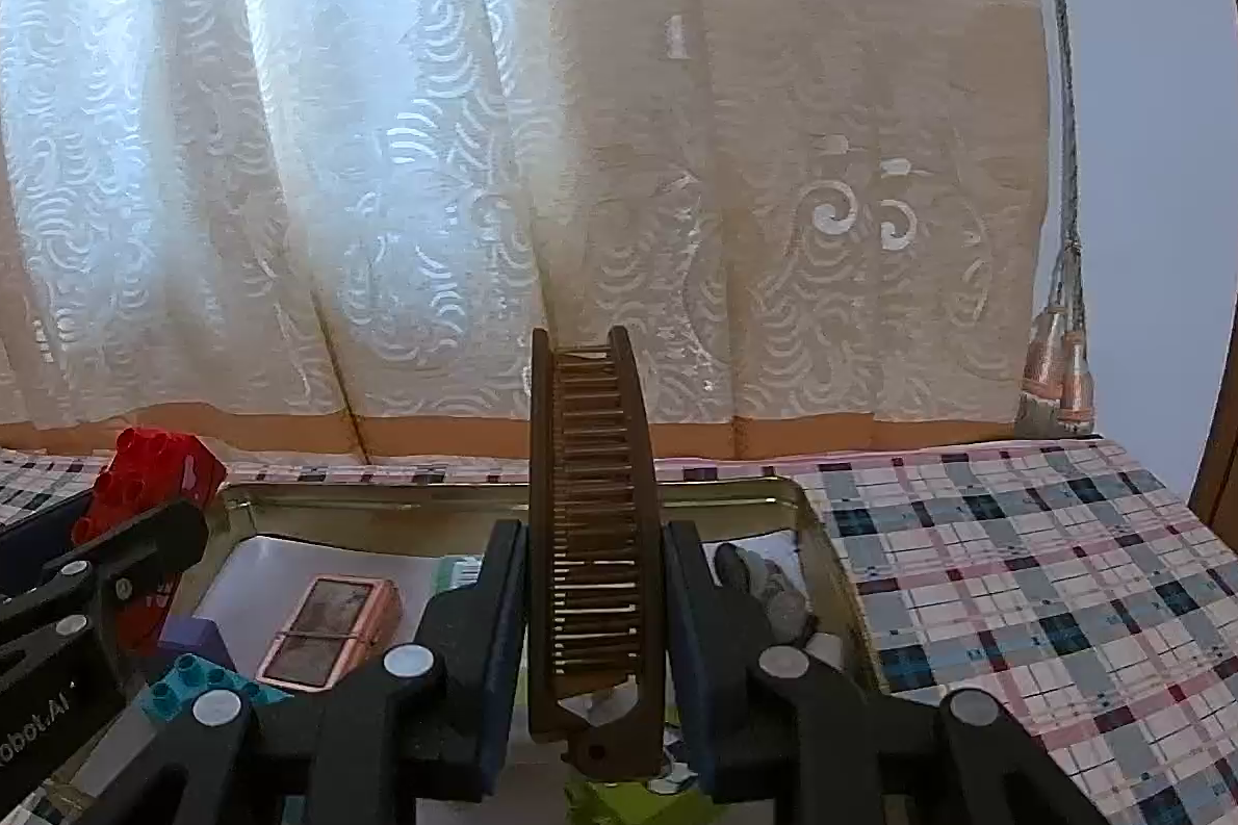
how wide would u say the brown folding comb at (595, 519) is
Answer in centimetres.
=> 2.4 centimetres, roughly.
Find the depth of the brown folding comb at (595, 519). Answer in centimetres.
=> Close to 11.7 centimetres.
